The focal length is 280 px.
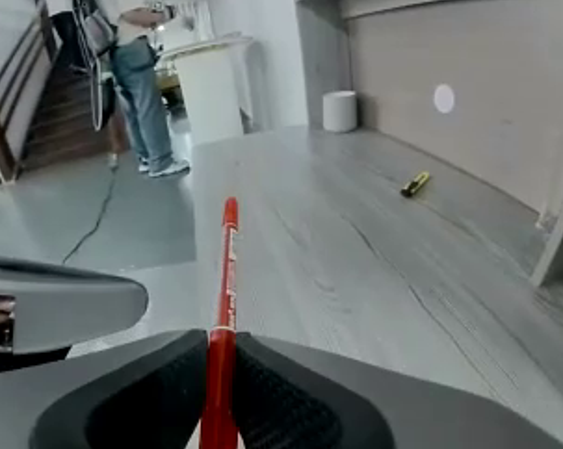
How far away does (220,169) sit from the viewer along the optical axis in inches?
22.00

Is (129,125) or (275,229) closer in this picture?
(275,229)

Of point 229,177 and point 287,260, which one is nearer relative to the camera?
point 287,260

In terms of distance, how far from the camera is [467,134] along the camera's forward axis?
0.429m

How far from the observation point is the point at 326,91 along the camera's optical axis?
2.255 ft

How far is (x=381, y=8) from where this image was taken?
46.9 centimetres

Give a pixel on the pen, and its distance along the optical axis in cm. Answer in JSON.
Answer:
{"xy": [222, 316], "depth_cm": 12.4}

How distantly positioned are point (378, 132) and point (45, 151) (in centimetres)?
328.9

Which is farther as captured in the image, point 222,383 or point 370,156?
point 370,156

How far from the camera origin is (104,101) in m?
1.328

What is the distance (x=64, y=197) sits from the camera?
1.621 meters

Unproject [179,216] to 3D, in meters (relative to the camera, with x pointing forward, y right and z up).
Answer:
(1.278, -0.486, 0.034)

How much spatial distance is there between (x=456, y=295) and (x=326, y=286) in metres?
0.125

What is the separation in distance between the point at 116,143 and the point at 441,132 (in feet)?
8.532

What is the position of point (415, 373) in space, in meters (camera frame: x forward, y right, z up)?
(0.202, 0.104, -0.113)

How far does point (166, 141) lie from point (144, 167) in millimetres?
283

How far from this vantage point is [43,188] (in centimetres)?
180.1

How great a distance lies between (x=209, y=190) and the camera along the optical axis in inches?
19.08
